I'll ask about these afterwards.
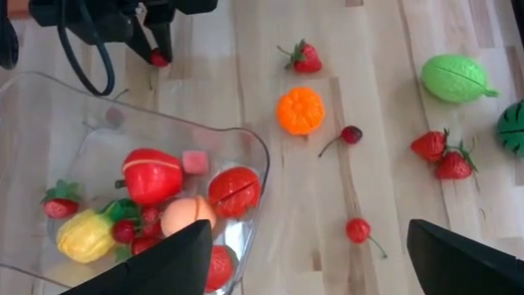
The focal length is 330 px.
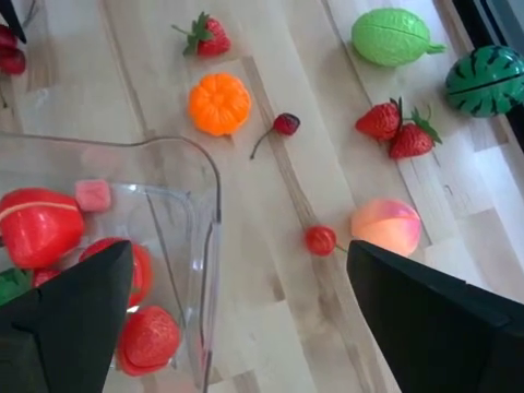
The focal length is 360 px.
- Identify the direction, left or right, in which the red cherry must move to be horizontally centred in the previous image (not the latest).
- Right
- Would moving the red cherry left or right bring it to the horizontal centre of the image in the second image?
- Right
